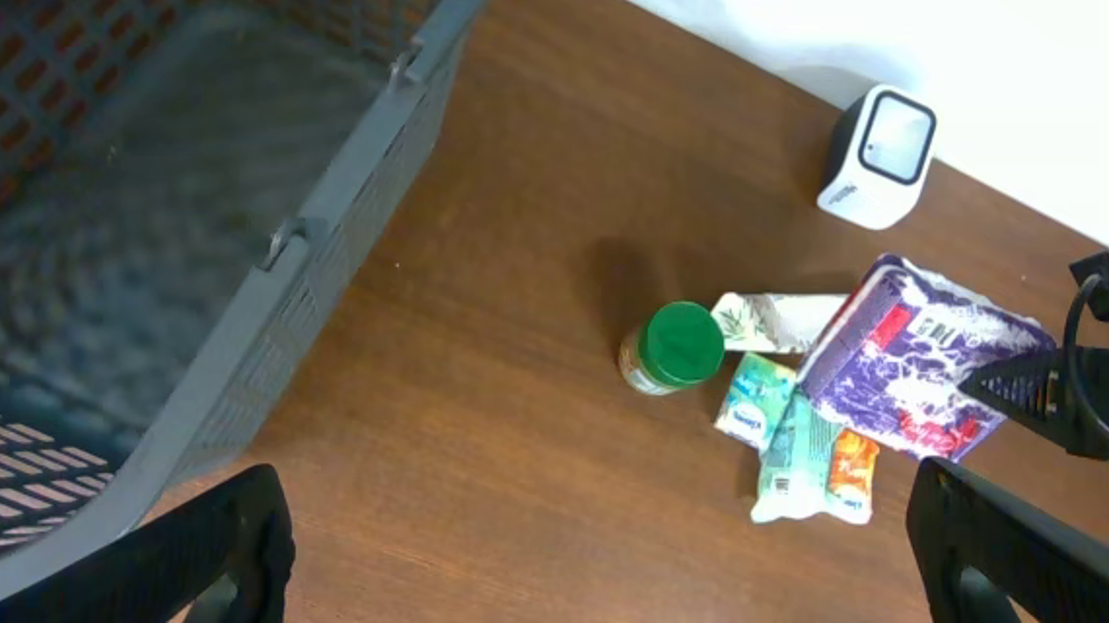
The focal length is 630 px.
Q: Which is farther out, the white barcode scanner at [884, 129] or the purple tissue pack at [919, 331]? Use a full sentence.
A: From the camera's viewpoint, the farther of the white barcode scanner at [884, 129] and the purple tissue pack at [919, 331] is the white barcode scanner.
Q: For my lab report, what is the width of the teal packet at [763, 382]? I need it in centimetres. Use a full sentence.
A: A gripper closing on the teal packet at [763, 382] needs an opening of about 5.1 cm.
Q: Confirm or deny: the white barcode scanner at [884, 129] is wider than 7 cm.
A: yes
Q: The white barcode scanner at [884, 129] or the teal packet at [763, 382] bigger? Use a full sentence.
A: Setting the white barcode scanner at [884, 129] against the teal packet at [763, 382], the bigger one is the white barcode scanner.
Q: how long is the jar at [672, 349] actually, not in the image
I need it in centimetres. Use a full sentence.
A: The true length of the jar at [672, 349], not its pixel size, is 9.4 cm.
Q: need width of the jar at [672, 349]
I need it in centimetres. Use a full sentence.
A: The jar at [672, 349] is approximately 6.3 cm in width.
